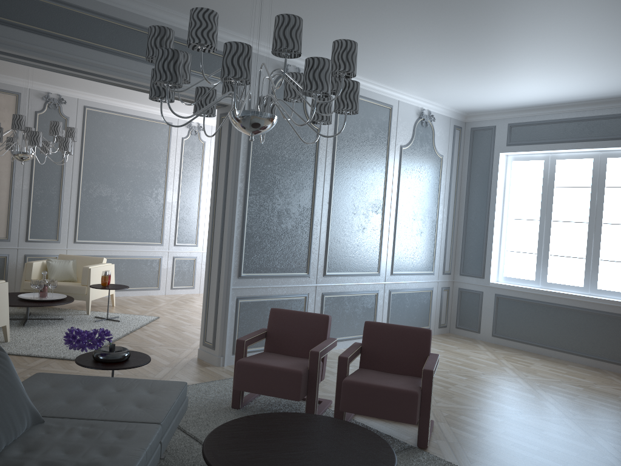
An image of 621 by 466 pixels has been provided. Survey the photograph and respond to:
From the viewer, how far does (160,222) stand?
800 centimetres

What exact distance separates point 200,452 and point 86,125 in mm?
5595

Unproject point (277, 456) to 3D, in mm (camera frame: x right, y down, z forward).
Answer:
(-144, 1013, 2339)

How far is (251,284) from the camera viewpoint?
184 inches

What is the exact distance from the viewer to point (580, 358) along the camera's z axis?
5612 millimetres

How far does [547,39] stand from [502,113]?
2459 mm

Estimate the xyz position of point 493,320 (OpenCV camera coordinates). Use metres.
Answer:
(2.16, 1.14, 6.33)

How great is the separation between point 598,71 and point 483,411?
3.03m

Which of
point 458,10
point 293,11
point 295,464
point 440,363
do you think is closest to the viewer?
point 295,464

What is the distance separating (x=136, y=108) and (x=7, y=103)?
1.64 meters

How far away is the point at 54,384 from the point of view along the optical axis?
2.69m

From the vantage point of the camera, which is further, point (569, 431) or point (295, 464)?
point (569, 431)

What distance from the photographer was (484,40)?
4.11 m

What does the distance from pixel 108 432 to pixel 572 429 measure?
9.93 ft

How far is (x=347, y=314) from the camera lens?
5508 millimetres

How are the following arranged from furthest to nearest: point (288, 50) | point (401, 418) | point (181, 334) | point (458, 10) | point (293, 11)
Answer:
1. point (181, 334)
2. point (293, 11)
3. point (458, 10)
4. point (401, 418)
5. point (288, 50)

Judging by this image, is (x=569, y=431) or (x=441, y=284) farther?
(x=441, y=284)

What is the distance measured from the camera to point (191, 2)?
378 centimetres

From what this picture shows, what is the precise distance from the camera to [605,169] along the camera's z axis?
18.6 ft

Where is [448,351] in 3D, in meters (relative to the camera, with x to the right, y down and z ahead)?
(1.47, 1.36, 5.72)

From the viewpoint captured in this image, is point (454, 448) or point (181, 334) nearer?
point (454, 448)

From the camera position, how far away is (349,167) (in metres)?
5.41

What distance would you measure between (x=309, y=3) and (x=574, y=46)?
2062 millimetres
